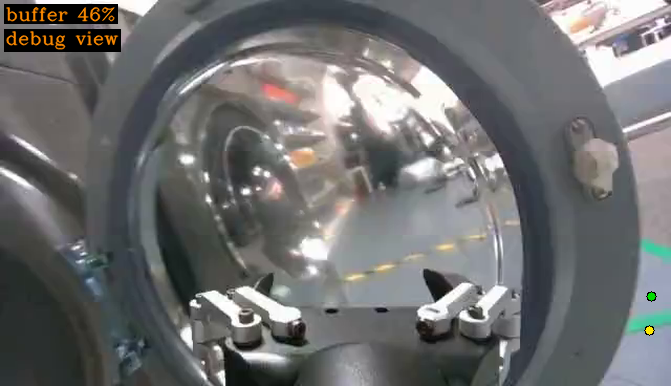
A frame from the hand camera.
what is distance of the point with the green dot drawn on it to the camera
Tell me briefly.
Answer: Close to 85.2 cm.
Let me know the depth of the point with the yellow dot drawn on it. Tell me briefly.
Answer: Depth: 75.2 cm.
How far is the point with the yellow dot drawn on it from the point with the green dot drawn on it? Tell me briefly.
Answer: Around 14.7 cm, point to point.
